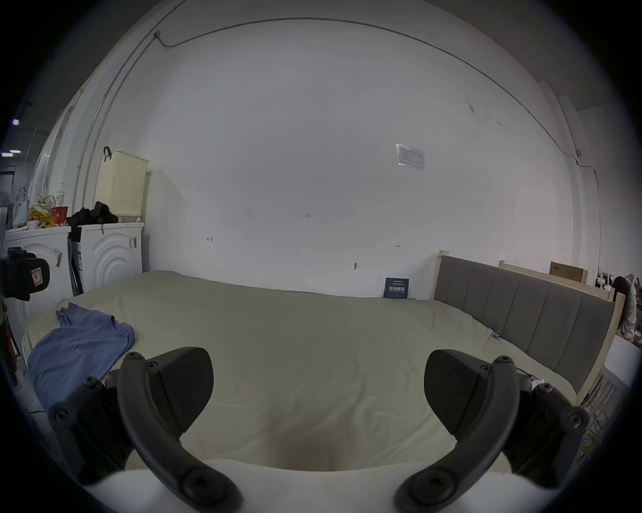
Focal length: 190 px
(1) what depth is the spot at pixel 410,206 at
A. 1.962 meters B. 1.158 meters
Solution: B
(2) Compute the depth of the spot at pixel 349,186 in camera coordinates.
A. 0.785 meters B. 1.132 meters
Solution: B
(3) For this image, determine the depth of the spot at pixel 272,201.
A. 1.127 meters B. 2.149 meters C. 0.310 meters D. 0.591 meters
Solution: A
